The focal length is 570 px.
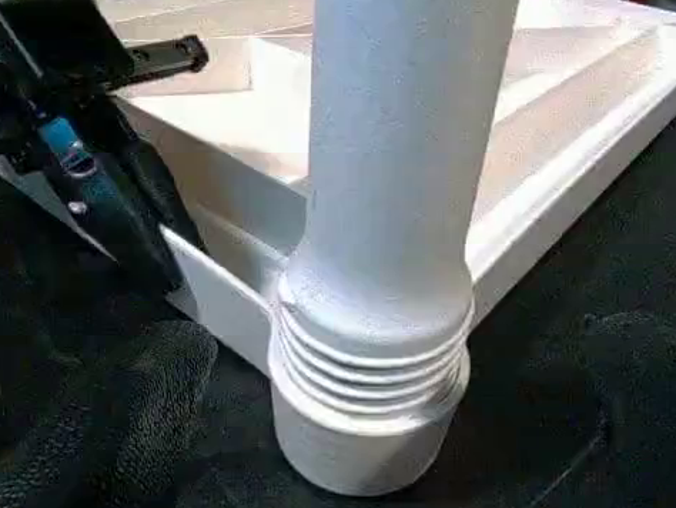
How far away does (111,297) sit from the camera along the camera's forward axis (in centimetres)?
25.5

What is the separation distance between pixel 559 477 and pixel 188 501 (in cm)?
13.2

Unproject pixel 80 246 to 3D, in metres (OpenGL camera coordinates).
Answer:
(-0.128, 0.004, -0.283)

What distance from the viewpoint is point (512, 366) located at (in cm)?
23.7

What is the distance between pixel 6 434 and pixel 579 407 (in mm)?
218

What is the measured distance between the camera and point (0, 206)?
1.008 feet

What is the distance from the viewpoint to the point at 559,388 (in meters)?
0.228

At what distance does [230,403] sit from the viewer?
217mm

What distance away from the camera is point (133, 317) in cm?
24.6

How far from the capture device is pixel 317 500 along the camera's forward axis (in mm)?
186

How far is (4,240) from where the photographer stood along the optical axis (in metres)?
0.285

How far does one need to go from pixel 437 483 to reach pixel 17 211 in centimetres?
25.5

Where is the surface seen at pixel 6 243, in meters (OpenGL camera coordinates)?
(-0.165, 0.005, -0.283)
